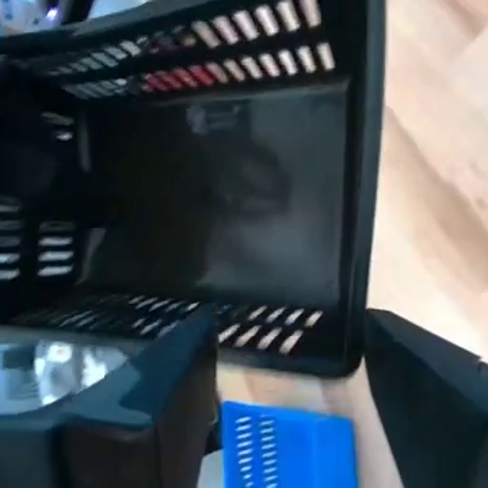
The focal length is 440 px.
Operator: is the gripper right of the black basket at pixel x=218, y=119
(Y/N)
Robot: Y
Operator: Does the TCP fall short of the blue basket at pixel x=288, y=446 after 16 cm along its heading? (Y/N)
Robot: Y
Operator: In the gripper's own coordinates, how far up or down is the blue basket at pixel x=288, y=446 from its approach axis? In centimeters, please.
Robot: down by 25.4
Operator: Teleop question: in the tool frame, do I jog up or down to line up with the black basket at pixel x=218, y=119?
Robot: up
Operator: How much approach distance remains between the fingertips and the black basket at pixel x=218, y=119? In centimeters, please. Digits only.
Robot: 9.2
